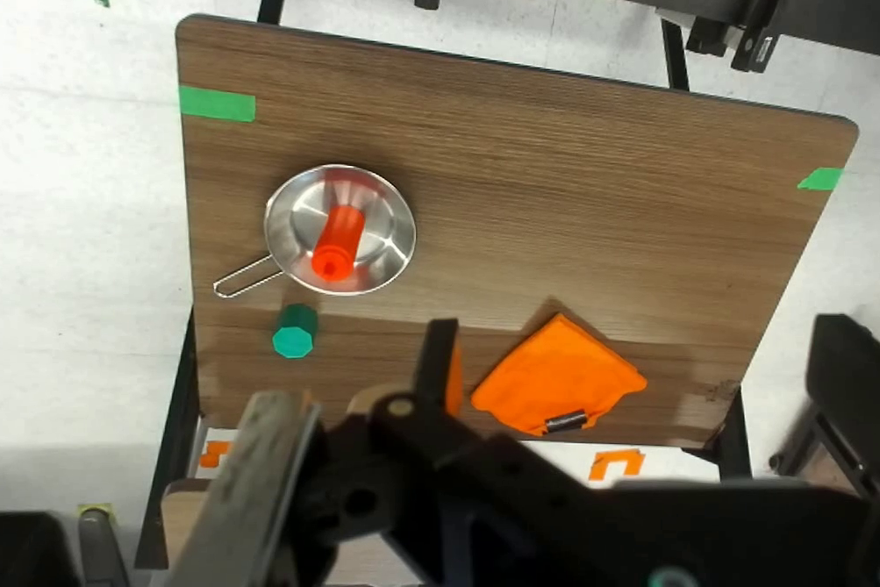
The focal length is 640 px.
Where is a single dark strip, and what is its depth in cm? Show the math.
Location: (567, 422)
Edges: (545, 429), (587, 417)
Apparent size = √((587 − 545)² + (429 − 417)²) = 44 px
True size ≈ 5.4 cm
Depth = focal length × true size ÷ apparent size = 640 × 5.4 ÷ 44 = 78.5 cm
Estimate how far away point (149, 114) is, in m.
1.19
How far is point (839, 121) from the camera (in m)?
0.63
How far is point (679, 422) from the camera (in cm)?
82.5
